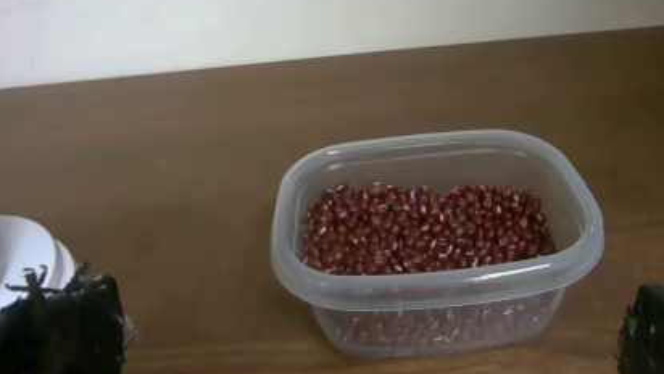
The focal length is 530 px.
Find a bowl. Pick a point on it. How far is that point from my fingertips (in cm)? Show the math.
Where the fingertips would meet: pixel (379, 305), depth ≈ 9.5 cm
Bowl: pixel (402, 315), depth ≈ 23.9 cm
Ahead = object depth - fingertip depth = 23.9 - 9.5 = 14.4 cm
Right of the fingertips ≈ 1.0 cm
Down from the fingertips ≈ 5.7 cm
Distance = √(ahead² + right² + down²) = √(14.4² + 1.0² + 5.7²) = 15.5 cm
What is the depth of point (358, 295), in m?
0.222
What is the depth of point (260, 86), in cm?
57.4
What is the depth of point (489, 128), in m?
0.469
